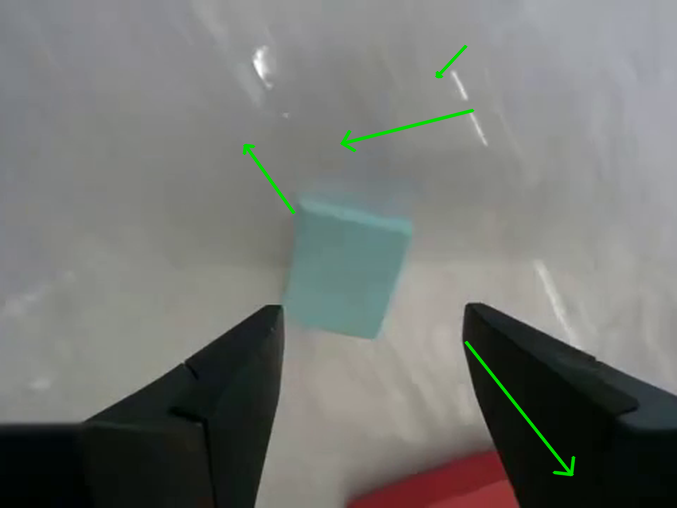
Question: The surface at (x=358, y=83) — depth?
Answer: About 124 millimeters.

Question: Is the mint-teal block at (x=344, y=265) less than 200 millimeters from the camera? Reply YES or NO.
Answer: YES.

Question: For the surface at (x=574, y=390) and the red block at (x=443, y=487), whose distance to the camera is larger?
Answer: The red block at (x=443, y=487).

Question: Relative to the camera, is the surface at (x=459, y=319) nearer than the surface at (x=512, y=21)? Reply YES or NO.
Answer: NO.

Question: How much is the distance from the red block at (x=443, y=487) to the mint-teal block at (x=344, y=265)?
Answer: About 83 millimeters.

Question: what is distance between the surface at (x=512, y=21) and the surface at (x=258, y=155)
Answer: About 76 millimeters.

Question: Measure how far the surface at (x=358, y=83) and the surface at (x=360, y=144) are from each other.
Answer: About 16 millimeters.

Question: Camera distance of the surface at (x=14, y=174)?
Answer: About 132 millimeters.

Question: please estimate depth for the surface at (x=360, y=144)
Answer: About 129 millimeters.

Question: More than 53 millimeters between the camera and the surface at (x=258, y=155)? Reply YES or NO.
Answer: YES.

